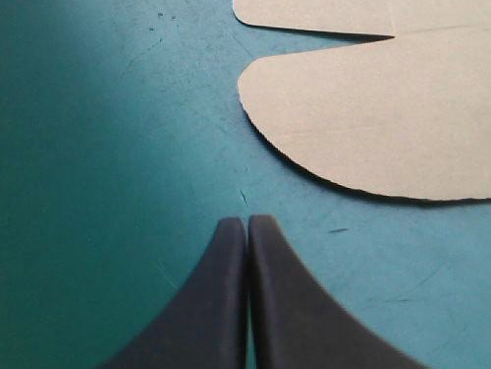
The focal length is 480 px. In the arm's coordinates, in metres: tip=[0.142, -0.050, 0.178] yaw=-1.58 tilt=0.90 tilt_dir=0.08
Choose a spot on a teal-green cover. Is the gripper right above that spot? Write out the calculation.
Teal-green cover: at (48, 160)
Where the gripper would land: (275, 327)
Gap right in the image ≈ -0.132 m
Gap up in the image ≈ 0.100 m
Image right, in the arm's axes = (cos(yaw), sin(yaw)) = (cos(-1.58), sin(-1.58)) = (-0.009, -1.000)
Image up, in the arm's axes = (-sin(yaw), cos(yaw)) = (1.000, -0.009)
Move = gap right * image right + gap up * image up = -0.132 * (-0.009, -1.000) + 0.100 * (1.000, -0.009) = (0.101, 0.131) m
New position = tip + move = (0.142, -0.050) + (0.101, 0.131) = (0.243, 0.081) m
Distance to move = sqrt(0.101^2 + 0.131^2) = 0.165 m
Lined up (within 0.02 m)? 0.165 >= 0.02, so no
